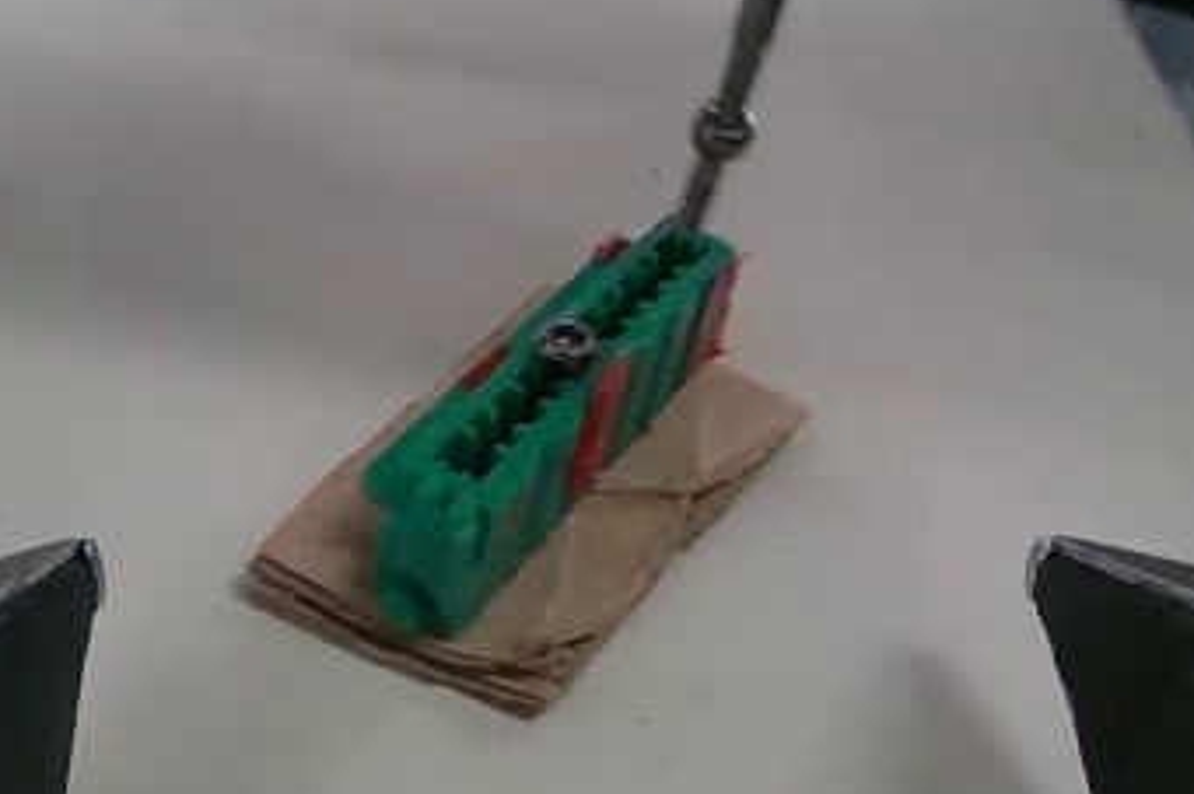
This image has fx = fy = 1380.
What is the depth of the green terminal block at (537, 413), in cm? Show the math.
Physical span: about 1.4 cm
Opposite edges: (480, 361), (602, 472)
Span in the image = sqrt((602 - 480)^2 + (472 - 361)^2) = 165 px
Distance from the camera = focal length * physical span / span in the image = 1380 * 1.4 / 165 = 11.7 cm
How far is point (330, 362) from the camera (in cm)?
12.9
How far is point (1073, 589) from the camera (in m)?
0.095
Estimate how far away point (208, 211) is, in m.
0.144
